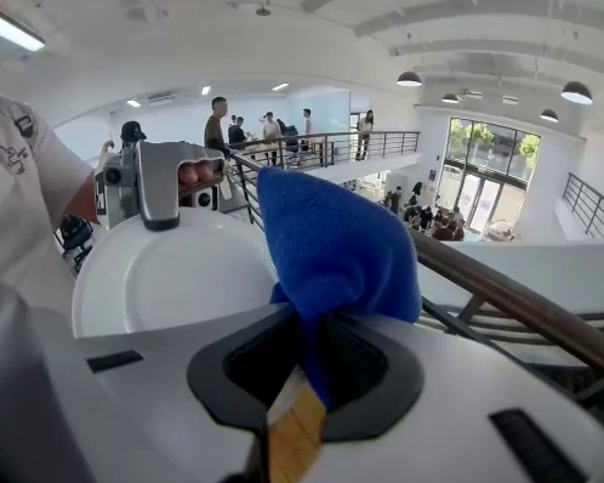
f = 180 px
[INFO] the point at column 399, row 147 z distance from camera: 5.85 m
[INFO] which farther the point at column 463, row 206 vs the point at column 335, row 86: the point at column 463, row 206
[INFO] more distant: the point at column 380, row 114 or the point at column 420, row 147: the point at column 420, row 147
[INFO] the point at column 459, row 183 vs the point at column 375, row 106 nearer: the point at column 375, row 106
[INFO] distance the point at column 399, row 147 to the point at column 375, row 106: 2.17 m
